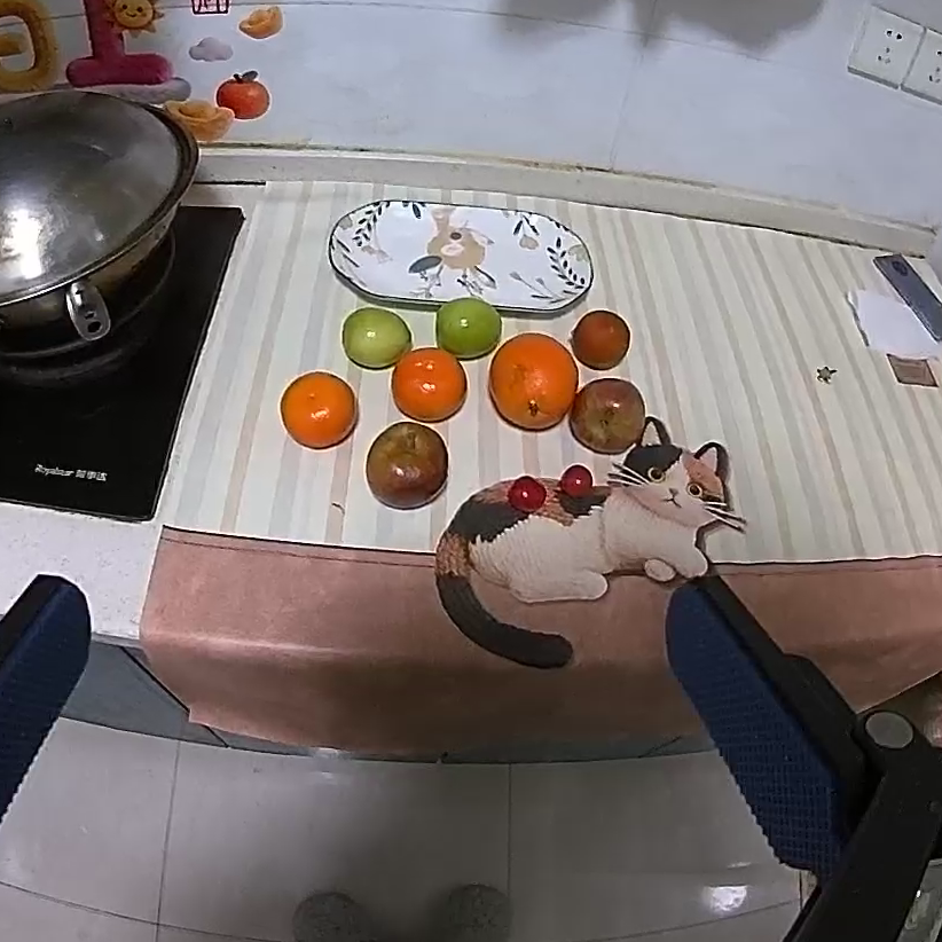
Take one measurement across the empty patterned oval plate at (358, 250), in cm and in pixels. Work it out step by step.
True size ≈ 28.4 cm
Opposite edges: (328, 247), (594, 268)
Size in the image = √((594 - 328)² + (268 - 247)²) = 267 px
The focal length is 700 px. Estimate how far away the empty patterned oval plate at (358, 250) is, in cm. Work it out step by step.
Depth = focal length · true size / size in the image = 700 · 28.4 / 267 = 74.5 cm
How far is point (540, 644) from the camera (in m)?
0.487
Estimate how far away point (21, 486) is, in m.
0.555
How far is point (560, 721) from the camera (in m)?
0.540
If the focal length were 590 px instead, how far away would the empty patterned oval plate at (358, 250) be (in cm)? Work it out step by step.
Depth = focal length · true size / size in the image = 590 · 28.4 / 267 = 62.8 cm
